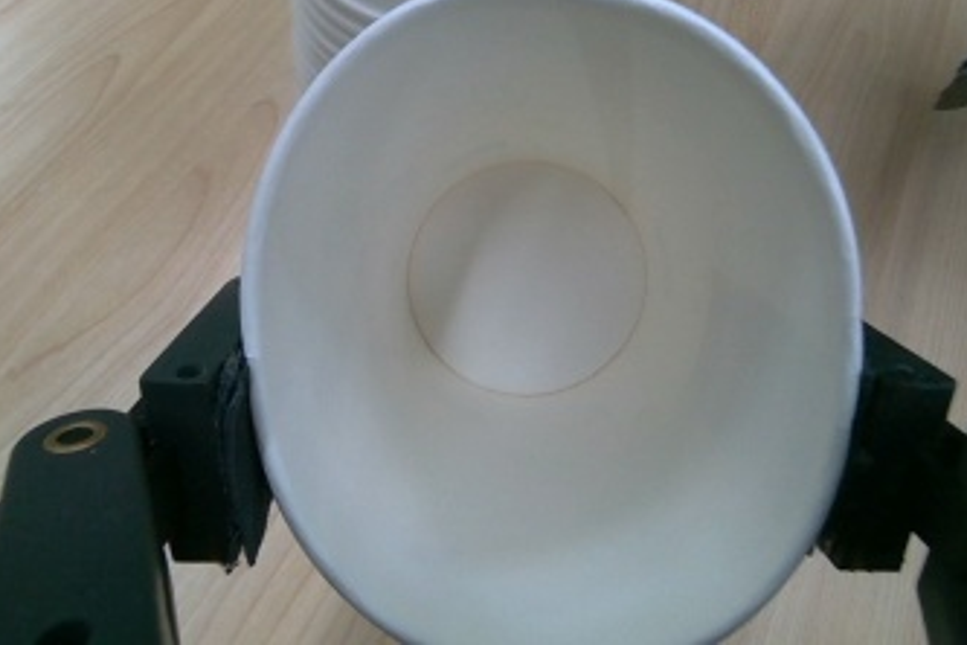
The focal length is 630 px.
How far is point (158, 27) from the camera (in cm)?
26.7
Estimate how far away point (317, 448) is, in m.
0.079
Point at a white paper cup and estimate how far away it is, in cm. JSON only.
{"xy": [553, 262], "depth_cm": 12.5}
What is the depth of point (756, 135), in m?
0.069
